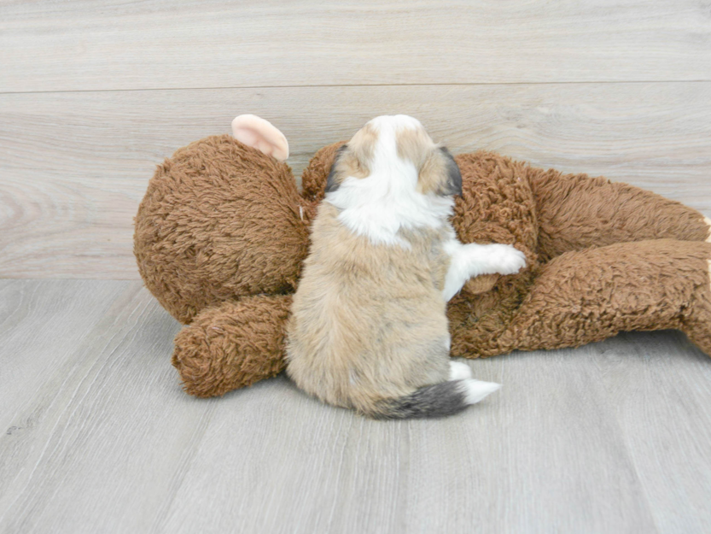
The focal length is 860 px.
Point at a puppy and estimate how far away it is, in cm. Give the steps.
Position in the image: (387, 281)
Opposite edges: (379, 417), (399, 117)
Span in the image = √((399 − 379)² + (417 − 117)²) = 301 px
Physical span ≈ 20.9 cm
Distance from the camera = focal length × physical span / span in the image = 860 × 20.9 / 301 = 59.7 cm
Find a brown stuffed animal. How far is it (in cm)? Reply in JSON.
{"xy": [531, 209], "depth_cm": 65.4}
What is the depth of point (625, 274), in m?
0.626
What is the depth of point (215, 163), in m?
0.639
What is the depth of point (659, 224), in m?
0.662
